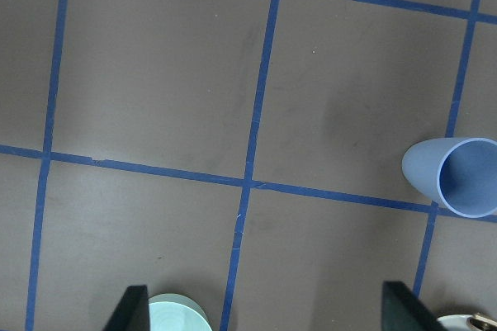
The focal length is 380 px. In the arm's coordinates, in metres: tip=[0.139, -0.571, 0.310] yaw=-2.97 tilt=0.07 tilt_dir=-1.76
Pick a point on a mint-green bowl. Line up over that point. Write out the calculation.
Mint-green bowl: pixel (179, 322)
Where the gripper would land: (239, 187)
Error right in the image ≈ -0.080 m
Error up in the image ≈ -0.172 m
Image right, in the arm's axes = (cos(yaw), sin(yaw)) = (cos(-2.97), sin(-2.97)) = (-0.985, -0.171)
Image up, in the arm's axes = (-sin(yaw), cos(yaw)) = (0.171, -0.985)
Move = error right × image right + error up × image up = -0.080 × (-0.985, -0.171) + (-0.172) × (0.171, -0.985) = (0.049, 0.183) m
New position = tip + move = (0.139, -0.571) + (0.049, 0.183) = (0.188, -0.388) m
Distance to move = √(0.049² + 0.183²) = 0.189 m
Lined up to begin with (within 0.02 m)? 0.189 ≥ 0.02, so no
